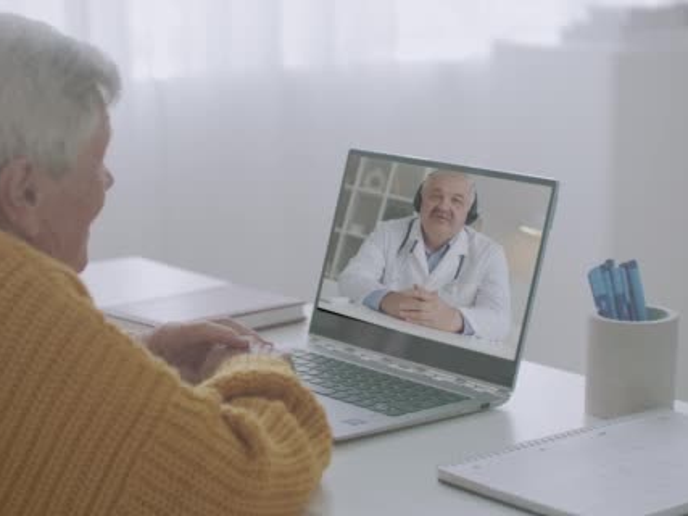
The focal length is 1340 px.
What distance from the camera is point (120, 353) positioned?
1169 mm

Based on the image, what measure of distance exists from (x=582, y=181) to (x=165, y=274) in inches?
73.0

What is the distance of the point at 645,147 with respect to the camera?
12.0ft

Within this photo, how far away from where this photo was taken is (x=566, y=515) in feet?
3.81

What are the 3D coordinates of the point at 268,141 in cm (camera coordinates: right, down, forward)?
(-19, -30, 340)

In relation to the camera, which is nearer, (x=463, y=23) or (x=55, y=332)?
(x=55, y=332)

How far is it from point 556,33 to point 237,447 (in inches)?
108

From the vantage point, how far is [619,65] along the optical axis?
3.65m

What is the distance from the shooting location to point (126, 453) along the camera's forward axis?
116cm

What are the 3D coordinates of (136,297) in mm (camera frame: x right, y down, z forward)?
(-310, 59, 2002)

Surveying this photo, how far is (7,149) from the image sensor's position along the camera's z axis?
123cm

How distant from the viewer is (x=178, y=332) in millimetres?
1508

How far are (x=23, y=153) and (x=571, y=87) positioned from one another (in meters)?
2.65

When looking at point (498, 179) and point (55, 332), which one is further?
point (498, 179)

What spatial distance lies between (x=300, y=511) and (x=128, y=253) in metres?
2.05

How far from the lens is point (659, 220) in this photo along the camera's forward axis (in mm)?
3646

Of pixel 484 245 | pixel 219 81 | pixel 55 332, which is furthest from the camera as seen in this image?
pixel 219 81

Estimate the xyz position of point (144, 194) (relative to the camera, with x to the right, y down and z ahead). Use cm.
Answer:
(-48, -15, 321)

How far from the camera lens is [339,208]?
5.71ft

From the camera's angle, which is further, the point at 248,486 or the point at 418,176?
the point at 418,176

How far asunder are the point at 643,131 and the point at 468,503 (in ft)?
8.45

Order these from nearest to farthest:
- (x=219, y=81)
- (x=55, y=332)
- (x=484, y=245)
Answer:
1. (x=55, y=332)
2. (x=484, y=245)
3. (x=219, y=81)

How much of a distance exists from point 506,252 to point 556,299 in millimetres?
2297
